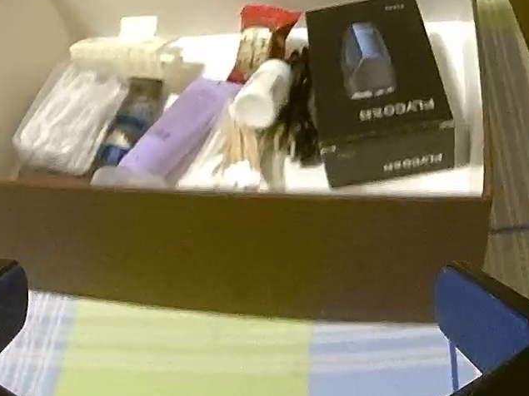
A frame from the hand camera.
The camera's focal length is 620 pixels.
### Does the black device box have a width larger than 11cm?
no

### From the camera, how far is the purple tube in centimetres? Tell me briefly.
The distance between the lens and the purple tube is 42.7cm.

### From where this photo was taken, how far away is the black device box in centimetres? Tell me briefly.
The black device box sits 36.0cm from the camera.

